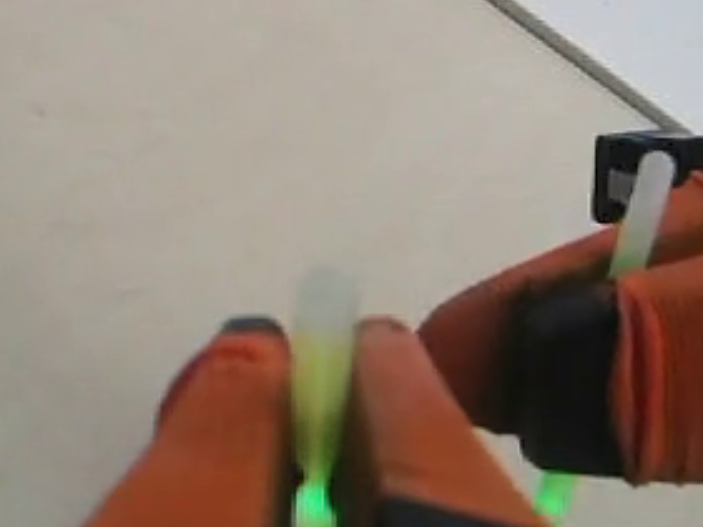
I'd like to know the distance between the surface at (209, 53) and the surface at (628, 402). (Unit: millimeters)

approximately 473 millimeters

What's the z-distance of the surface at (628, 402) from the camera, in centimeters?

approximately 20.9 centimeters

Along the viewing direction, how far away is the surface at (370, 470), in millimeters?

approximately 91 millimeters

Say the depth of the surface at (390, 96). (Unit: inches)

approximately 27.0 inches

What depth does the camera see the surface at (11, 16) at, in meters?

approximately 0.603 meters

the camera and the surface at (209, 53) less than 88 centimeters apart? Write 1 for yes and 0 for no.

1

